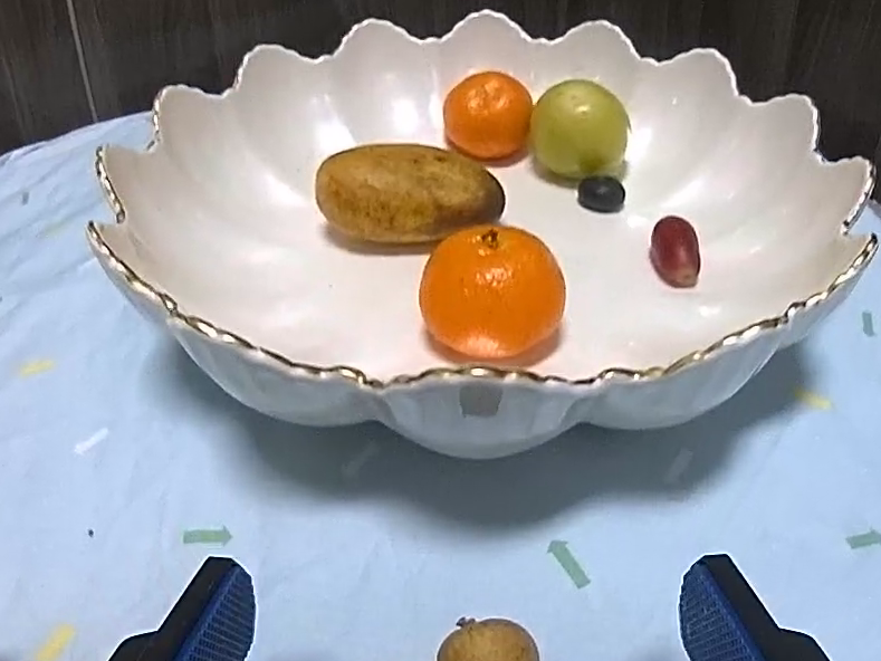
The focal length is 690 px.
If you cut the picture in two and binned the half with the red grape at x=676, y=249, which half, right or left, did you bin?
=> right
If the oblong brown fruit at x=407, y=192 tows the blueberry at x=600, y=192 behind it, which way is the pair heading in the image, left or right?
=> left
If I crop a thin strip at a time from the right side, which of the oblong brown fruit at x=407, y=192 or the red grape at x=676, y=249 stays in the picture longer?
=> the oblong brown fruit
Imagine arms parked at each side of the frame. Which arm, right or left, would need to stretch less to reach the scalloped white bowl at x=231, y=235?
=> left
